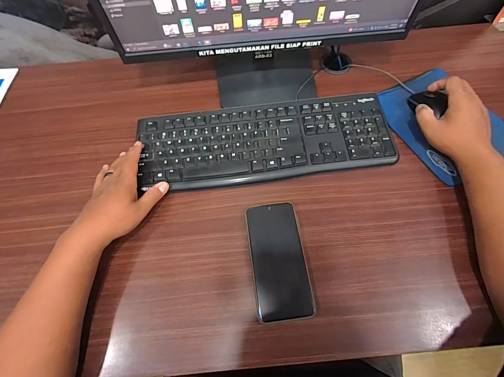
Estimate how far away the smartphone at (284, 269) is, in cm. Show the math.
Edges: (271, 203), (287, 319)
Actual size parallel to the image plane: about 17.0 cm
Size in pixels = sqrt((287 - 271)^2 + (319 - 203)^2) = 117 px
Focal length: about 260 px
Distance = focal length * actual size / size in pixels = 260 * 17.0 / 117 = 37.8 cm
